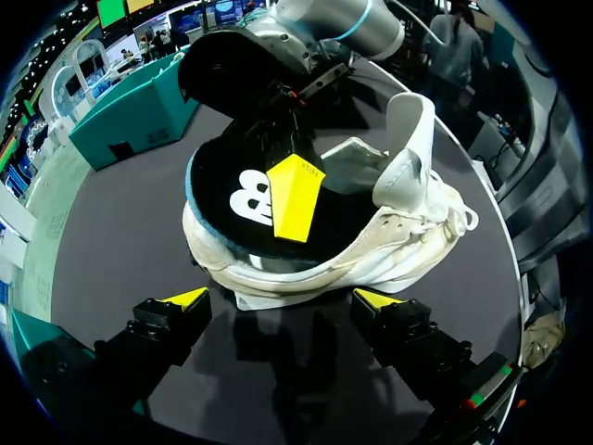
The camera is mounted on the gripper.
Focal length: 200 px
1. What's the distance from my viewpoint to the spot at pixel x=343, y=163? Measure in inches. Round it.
5 in
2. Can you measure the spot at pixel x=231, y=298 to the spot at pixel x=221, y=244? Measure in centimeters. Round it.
11 cm
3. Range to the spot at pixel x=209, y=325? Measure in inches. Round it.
7 in
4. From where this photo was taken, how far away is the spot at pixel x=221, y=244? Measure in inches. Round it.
4 in
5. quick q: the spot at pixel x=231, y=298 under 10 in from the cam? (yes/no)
Yes
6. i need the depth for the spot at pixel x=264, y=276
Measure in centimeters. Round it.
11 cm
